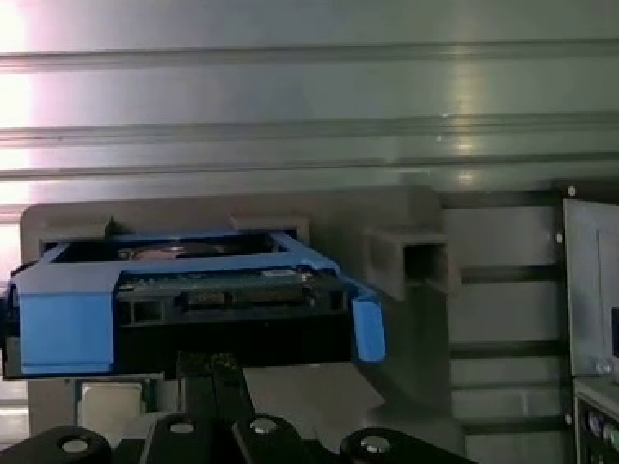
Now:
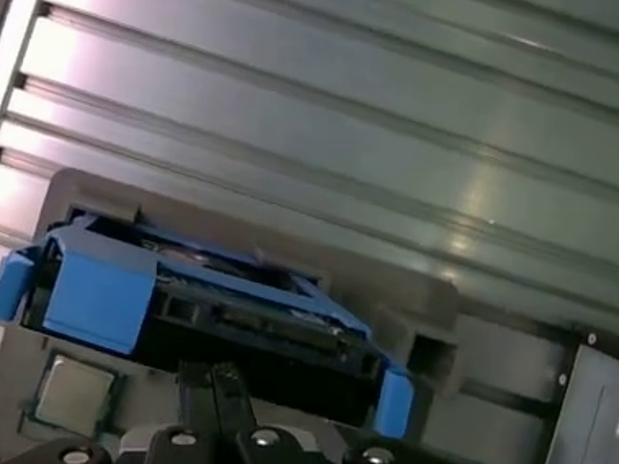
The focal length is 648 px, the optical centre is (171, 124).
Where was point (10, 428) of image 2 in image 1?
out of view
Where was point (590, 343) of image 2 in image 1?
[572, 196]
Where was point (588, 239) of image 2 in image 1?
[541, 100]
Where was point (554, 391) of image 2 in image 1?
[555, 251]
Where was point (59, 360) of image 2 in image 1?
[86, 387]
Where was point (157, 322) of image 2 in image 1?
[129, 330]
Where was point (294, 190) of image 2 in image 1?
[252, 151]
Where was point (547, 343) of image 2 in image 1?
[537, 209]
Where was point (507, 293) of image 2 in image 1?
[483, 176]
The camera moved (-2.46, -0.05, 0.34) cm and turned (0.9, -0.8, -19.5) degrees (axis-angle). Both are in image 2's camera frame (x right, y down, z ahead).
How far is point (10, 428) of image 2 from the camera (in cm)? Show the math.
Match in image 1: out of view, so can't triangulate
Estimated depth: about 31.6 cm
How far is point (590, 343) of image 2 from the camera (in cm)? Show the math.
Match in image 1: (572, 196)
Lens distortion: small
Corrected for the turn = (572, 196) rotated by (-0.9, 0.8, 19.5) degrees = (536, 340)
Disparity in x = 536 - 590 = -54 px
Pixels from centre = 536 - 171 = 365 px
Depth = (focal length * move right - pixels from centre * move ahead) / disparity = (648 * (-2.46) - 365 * 0.34) / (-54) = (-1594.08 - 124.1) / (-54) = -1718.18 / (-54) = 31.8 cm
